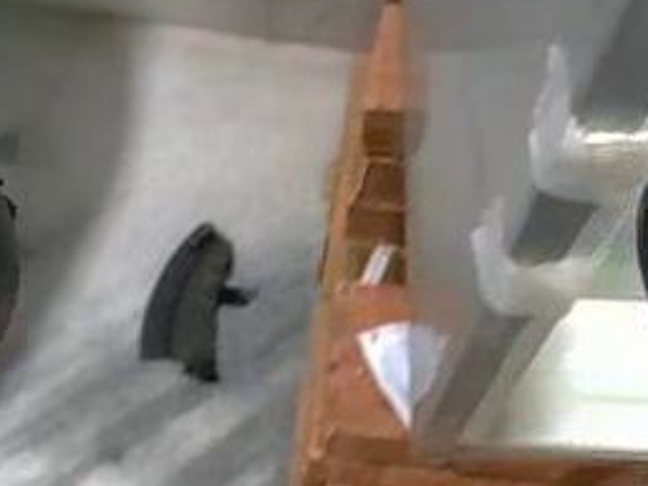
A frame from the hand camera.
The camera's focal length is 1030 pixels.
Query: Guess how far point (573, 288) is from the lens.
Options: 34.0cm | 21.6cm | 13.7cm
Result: 34.0cm
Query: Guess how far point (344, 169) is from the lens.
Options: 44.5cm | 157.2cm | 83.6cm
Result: 83.6cm
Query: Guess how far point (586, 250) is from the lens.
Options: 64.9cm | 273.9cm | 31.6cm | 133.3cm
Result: 31.6cm
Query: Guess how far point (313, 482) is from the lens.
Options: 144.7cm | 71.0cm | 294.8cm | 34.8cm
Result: 71.0cm
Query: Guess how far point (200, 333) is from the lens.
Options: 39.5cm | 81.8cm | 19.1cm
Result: 81.8cm
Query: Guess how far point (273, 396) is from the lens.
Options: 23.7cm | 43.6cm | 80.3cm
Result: 80.3cm
